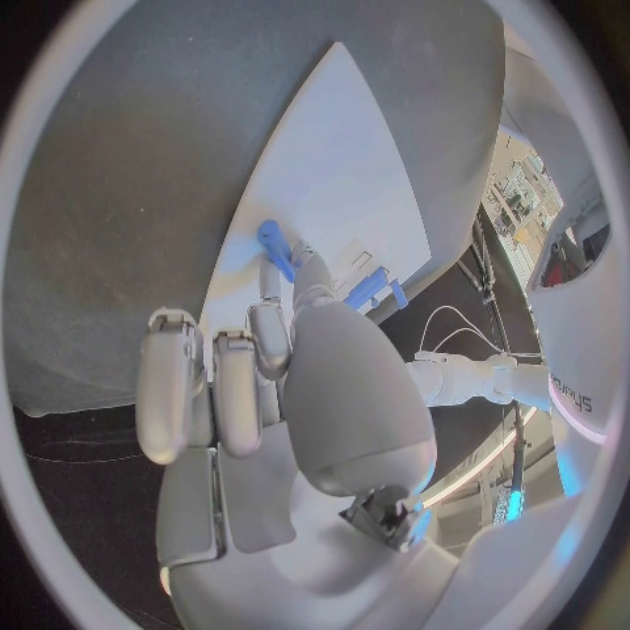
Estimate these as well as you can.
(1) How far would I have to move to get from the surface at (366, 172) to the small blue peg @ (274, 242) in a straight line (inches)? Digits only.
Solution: 2.8
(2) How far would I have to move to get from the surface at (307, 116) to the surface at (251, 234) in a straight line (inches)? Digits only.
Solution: 2.5
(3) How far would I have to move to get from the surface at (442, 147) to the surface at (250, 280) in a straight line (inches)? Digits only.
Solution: 7.7
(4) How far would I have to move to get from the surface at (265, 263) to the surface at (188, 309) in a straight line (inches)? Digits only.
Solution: 3.0
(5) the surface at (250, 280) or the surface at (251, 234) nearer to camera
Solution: surface at (251, 234)
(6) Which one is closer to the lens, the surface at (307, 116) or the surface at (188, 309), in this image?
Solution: surface at (307, 116)
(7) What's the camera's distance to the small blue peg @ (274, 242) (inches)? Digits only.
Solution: 4.1
